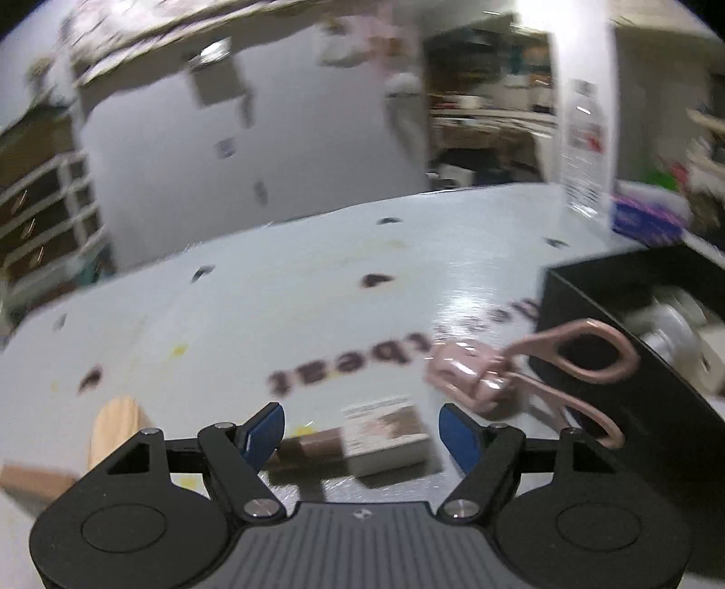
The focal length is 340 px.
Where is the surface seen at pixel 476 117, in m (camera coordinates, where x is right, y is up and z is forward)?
(0.872, 1.618, 2.091)

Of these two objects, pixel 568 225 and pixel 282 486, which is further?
pixel 568 225

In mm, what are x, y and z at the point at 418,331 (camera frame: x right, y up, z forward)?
(41, 0, 241)

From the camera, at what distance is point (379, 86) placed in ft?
2.833

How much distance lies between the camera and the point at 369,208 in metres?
0.501

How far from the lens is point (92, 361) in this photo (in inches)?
10.04

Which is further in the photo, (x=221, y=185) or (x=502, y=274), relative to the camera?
(x=221, y=185)

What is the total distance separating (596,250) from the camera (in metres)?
0.326

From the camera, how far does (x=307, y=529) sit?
5.5cm

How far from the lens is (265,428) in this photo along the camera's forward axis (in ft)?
0.382

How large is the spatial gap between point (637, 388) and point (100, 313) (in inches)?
20.15

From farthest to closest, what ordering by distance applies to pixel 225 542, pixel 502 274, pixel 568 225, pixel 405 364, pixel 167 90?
pixel 167 90 → pixel 568 225 → pixel 502 274 → pixel 405 364 → pixel 225 542

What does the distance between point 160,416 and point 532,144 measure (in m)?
1.318

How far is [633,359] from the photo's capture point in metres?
0.105

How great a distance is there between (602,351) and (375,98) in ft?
3.483

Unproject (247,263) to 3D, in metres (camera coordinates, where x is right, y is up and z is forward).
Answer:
(-0.135, 0.080, 0.382)

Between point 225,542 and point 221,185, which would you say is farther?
point 221,185

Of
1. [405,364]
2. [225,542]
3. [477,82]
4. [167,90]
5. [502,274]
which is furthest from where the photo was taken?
[477,82]

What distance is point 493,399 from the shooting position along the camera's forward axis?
17.0 centimetres

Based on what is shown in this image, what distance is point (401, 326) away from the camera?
0.816 feet

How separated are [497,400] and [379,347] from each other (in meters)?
0.090

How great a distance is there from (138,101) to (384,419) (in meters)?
1.116

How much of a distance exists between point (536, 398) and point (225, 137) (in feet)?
3.406
